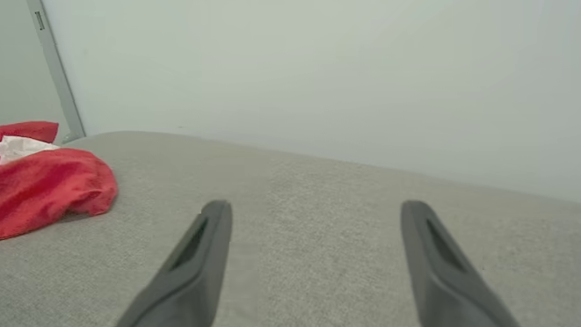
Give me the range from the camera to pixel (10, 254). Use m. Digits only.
0.360

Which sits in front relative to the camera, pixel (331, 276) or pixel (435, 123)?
pixel (331, 276)

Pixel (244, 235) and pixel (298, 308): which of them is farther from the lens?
pixel (244, 235)

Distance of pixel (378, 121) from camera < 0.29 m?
No.

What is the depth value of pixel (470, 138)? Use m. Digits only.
0.557

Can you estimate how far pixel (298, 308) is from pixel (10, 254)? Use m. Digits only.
0.257

